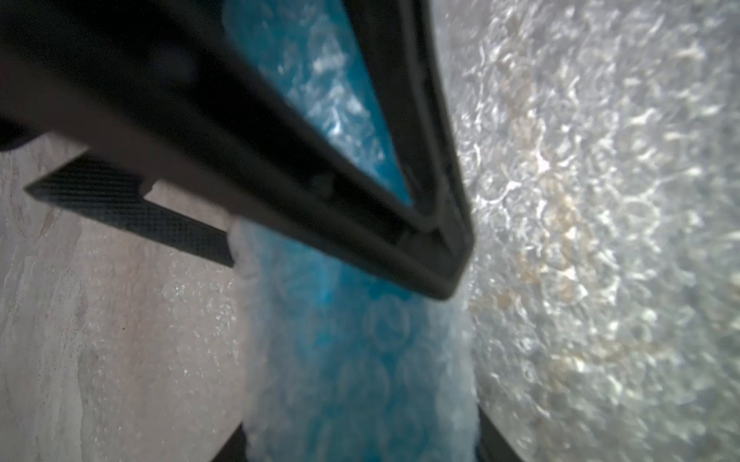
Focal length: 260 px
(1) Robot, how far are your fingertips from the bubble wrap at (594, 101) in centimeters?
Solution: roughly 11.4 cm
